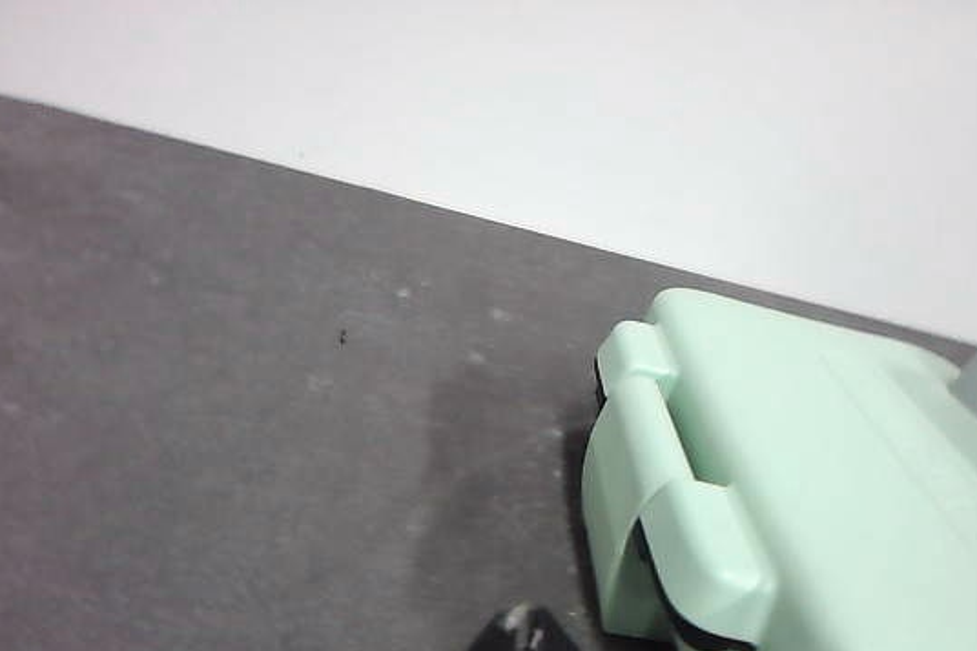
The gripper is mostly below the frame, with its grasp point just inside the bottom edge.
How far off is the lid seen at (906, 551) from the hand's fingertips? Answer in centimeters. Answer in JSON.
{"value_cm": 16.7}
